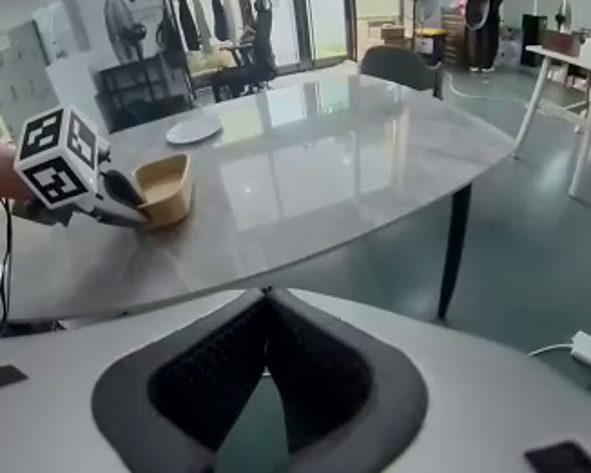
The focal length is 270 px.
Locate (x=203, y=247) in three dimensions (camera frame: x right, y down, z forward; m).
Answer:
(-0.129, 0.019, 0.384)

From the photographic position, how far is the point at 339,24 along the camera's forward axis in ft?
10.44

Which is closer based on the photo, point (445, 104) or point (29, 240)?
point (29, 240)

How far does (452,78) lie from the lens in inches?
118.30

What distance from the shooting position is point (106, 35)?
2.14m

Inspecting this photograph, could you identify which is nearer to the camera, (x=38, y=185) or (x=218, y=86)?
(x=38, y=185)

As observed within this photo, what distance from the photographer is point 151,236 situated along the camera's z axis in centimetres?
40.5

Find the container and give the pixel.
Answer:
[162,187]

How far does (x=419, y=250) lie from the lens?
4.572 feet

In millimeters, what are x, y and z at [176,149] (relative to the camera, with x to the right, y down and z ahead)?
(-288, -200, 600)

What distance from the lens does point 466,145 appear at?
0.49 meters

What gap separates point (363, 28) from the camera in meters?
3.16

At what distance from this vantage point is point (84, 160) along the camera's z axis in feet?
0.72

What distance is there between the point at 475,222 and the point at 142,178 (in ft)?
5.39

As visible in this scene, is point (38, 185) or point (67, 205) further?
point (67, 205)

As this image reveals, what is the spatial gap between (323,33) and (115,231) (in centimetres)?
407.8

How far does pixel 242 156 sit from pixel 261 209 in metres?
0.18

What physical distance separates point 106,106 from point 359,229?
3416mm
